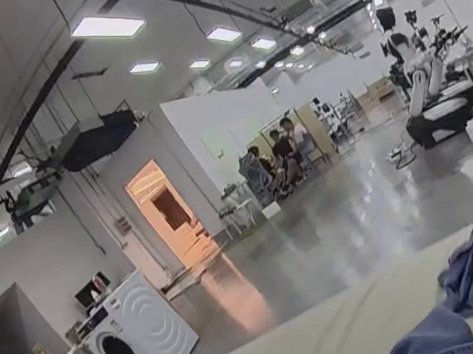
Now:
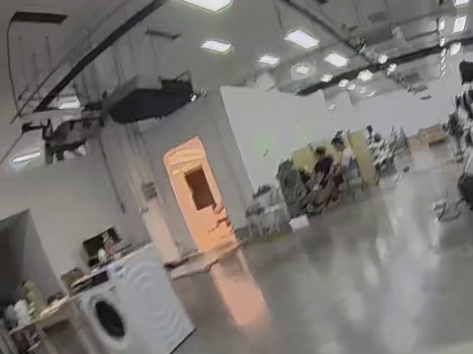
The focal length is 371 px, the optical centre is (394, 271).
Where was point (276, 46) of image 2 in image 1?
[202, 49]
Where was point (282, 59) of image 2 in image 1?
[212, 60]
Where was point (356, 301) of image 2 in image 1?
[337, 262]
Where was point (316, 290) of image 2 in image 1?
[300, 264]
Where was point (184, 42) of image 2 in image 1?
[112, 74]
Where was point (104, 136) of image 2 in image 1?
[64, 188]
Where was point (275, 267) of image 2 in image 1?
[259, 257]
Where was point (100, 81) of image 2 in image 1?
[44, 138]
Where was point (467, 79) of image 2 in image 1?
[388, 26]
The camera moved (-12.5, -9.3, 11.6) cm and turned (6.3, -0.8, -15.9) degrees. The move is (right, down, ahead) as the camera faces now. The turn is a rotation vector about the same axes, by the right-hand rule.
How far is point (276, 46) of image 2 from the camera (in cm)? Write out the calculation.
Match in image 1: (202, 49)
Lens distortion: too large to triangulate
Depth by eye ≈ 684.3 cm
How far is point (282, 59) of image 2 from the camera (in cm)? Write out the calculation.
Match in image 1: (212, 60)
Lens distortion: too large to triangulate
Depth by eye ≈ 698.6 cm
